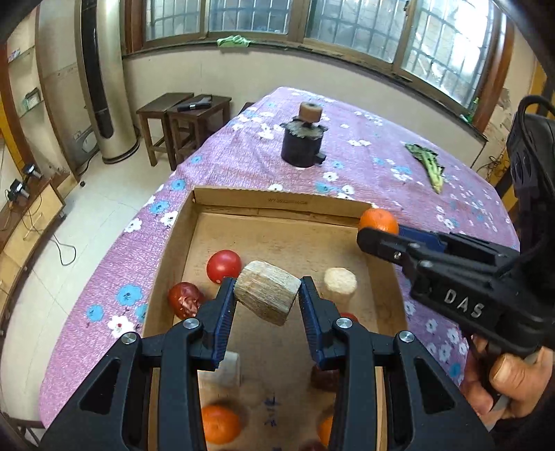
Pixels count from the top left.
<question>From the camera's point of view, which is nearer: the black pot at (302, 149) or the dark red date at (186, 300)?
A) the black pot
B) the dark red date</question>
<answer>B) the dark red date</answer>
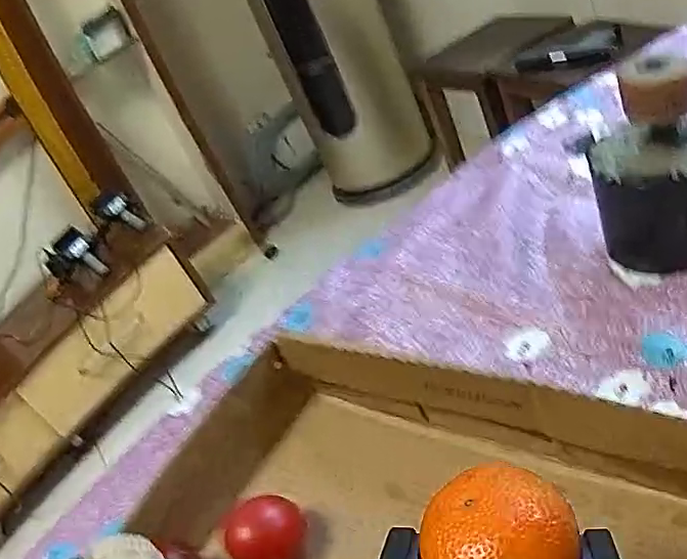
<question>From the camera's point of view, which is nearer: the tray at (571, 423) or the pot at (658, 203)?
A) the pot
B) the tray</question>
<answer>B) the tray</answer>
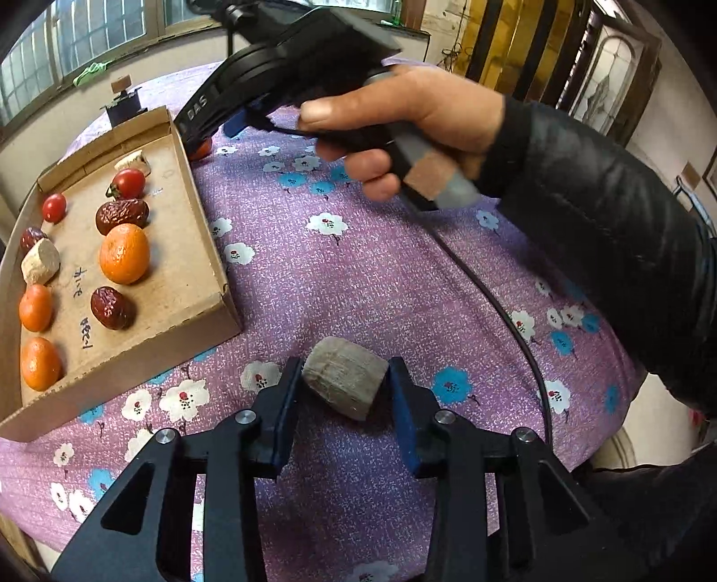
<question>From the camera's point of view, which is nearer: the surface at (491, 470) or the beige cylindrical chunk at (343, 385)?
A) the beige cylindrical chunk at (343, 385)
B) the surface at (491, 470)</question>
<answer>B) the surface at (491, 470)</answer>
